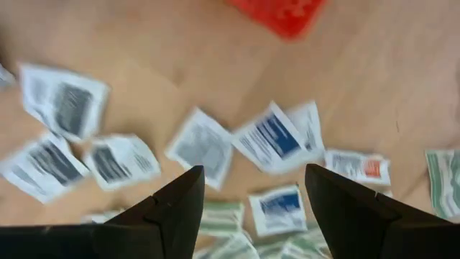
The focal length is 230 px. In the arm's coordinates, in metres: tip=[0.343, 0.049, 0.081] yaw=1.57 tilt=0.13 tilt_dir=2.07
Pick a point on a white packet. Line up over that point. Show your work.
White packet: at (200, 147)
Spot straight below the gripper: (232, 125)
Offset right in the image: about -0.027 m
Offset up in the image: about -0.016 m
Image right, in the arm's axes = (cos(yaw), sin(yaw)) = (cos(1.57), sin(1.57)) = (0.001, 1.000)
Image up, in the arm's axes = (-sin(yaw), cos(yaw)) = (-1.000, 0.001)
Move = offset right * image right + offset up * image up = -0.027 * (0.001, 1.000) + (-0.016) * (-1.000, 0.001) = (0.016, -0.027) m
New position = tip + move = (0.343, 0.049) + (0.016, -0.027) = (0.359, 0.022) m
Distance to move = sqrt(0.016^2 + (-0.027)^2) = 0.031 m
Lined up already (within 0.02 m)? 0.031 >= 0.02, so no
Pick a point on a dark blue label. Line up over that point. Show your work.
Dark blue label: at (274, 132)
Spot straight below the gripper: (232, 125)
Offset right in the image: about 0.033 m
Offset up in the image: about -0.004 m
Image right, in the arm's axes = (cos(yaw), sin(yaw)) = (cos(1.57), sin(1.57)) = (0.001, 1.000)
Image up, in the arm's axes = (-sin(yaw), cos(yaw)) = (-1.000, 0.001)
Move = offset right * image right + offset up * image up = 0.033 * (0.001, 1.000) + (-0.004) * (-1.000, 0.001) = (0.004, 0.033) m
New position = tip + move = (0.343, 0.049) + (0.004, 0.033) = (0.347, 0.082) m
Distance to move = sqrt(0.004^2 + 0.033^2) = 0.033 m
Lined up already (within 0.02 m)? 0.033 >= 0.02, so no
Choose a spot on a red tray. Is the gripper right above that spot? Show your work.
Red tray: at (286, 15)
Spot straight below the gripper: (232, 125)
Offset right in the image: about 0.022 m
Offset up in the image: about 0.073 m
Image right, in the arm's axes = (cos(yaw), sin(yaw)) = (cos(1.57), sin(1.57)) = (0.001, 1.000)
Image up, in the arm's axes = (-sin(yaw), cos(yaw)) = (-1.000, 0.001)
Move = offset right * image right + offset up * image up = 0.022 * (0.001, 1.000) + 0.073 * (-1.000, 0.001) = (-0.073, 0.022) m
New position = tip + move = (0.343, 0.049) + (-0.073, 0.022) = (0.270, 0.071) m
Distance to move = sqrt((-0.073)^2 + 0.022^2) = 0.076 m
Lined up (within 0.02 m)? 0.076 >= 0.02, so no
